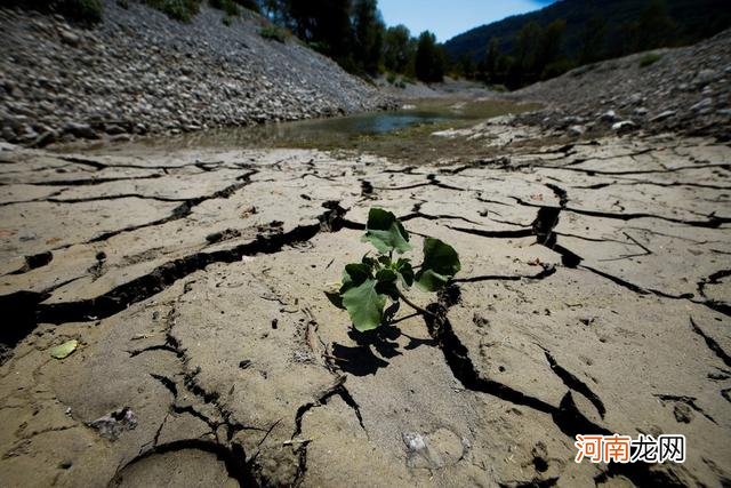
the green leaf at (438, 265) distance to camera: 543 millimeters
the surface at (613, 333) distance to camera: 519 millimeters
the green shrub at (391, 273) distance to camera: 503 millimeters
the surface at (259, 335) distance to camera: 518 millimeters
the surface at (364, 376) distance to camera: 465 millimeters
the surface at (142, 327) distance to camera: 529 millimeters
